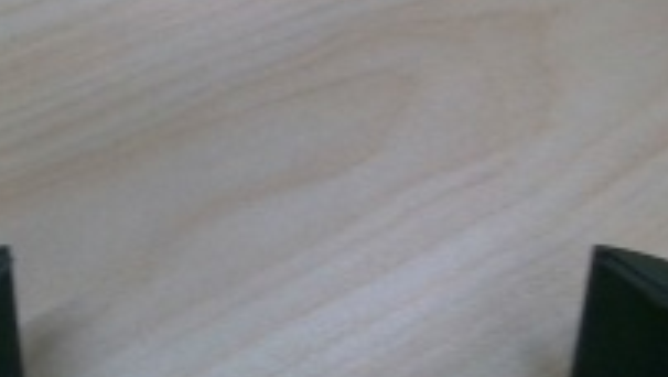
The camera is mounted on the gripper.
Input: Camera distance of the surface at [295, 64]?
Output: 13.5 centimeters
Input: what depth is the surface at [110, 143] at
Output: 12.1 centimeters
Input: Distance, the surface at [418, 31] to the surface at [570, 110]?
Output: 3.1 centimeters
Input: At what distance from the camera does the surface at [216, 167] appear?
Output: 12.1 centimeters
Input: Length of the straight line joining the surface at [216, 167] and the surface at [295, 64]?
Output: 2.6 centimeters
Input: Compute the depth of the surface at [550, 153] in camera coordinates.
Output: 13.1 centimeters
